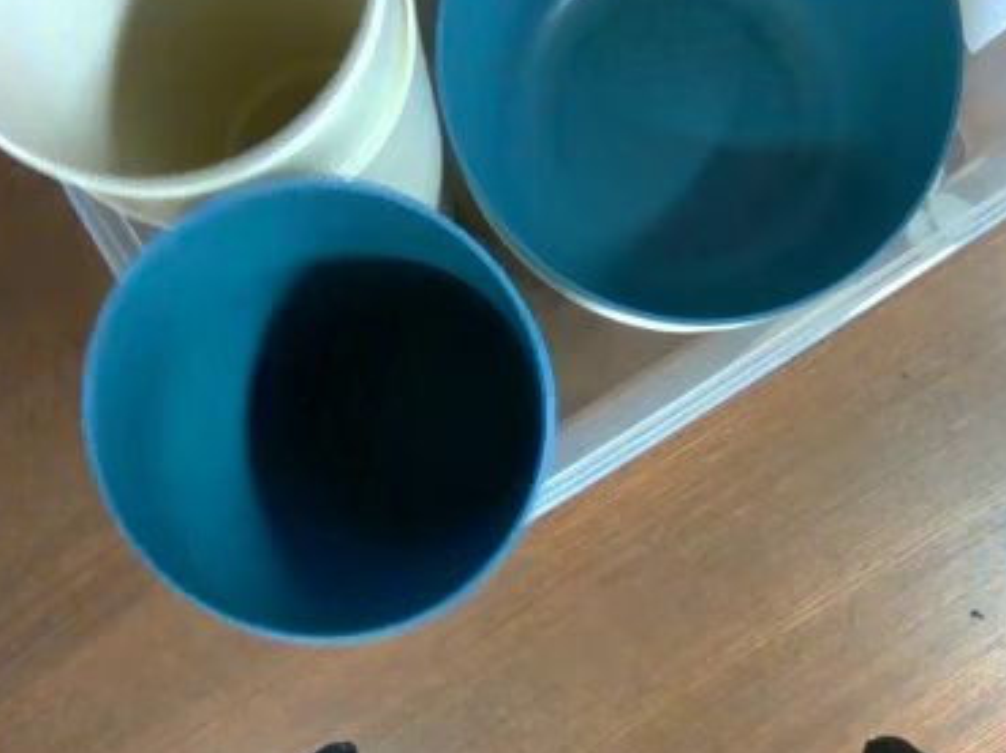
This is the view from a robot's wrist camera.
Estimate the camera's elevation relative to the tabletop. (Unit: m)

The lens's height over the tabletop is 0.383 metres.

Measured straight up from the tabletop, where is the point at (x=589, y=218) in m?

The point at (x=589, y=218) is 0.031 metres above the tabletop.

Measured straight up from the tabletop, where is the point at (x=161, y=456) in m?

Relative to the tabletop, the height of the point at (x=161, y=456) is 0.198 metres.

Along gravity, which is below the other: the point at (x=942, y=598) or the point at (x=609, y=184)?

Of the point at (x=942, y=598) and the point at (x=609, y=184), the point at (x=942, y=598) is lower.

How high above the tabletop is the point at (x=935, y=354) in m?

The point at (x=935, y=354) is 0.000 metres above the tabletop.

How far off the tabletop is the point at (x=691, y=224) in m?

Relative to the tabletop, the height of the point at (x=691, y=224) is 0.031 metres.

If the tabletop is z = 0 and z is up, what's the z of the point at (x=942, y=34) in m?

Measured up from the tabletop, the point at (x=942, y=34) is at 0.092 metres.

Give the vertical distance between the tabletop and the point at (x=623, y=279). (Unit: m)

The point at (x=623, y=279) is 0.039 metres above the tabletop.

